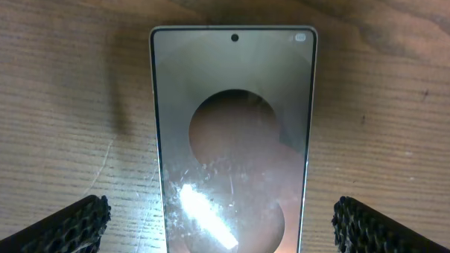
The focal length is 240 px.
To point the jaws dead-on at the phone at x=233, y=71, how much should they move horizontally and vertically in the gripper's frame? Right 7 millimetres and up 43 millimetres
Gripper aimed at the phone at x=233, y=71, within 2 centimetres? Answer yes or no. No
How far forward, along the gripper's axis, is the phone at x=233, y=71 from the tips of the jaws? 50 millimetres
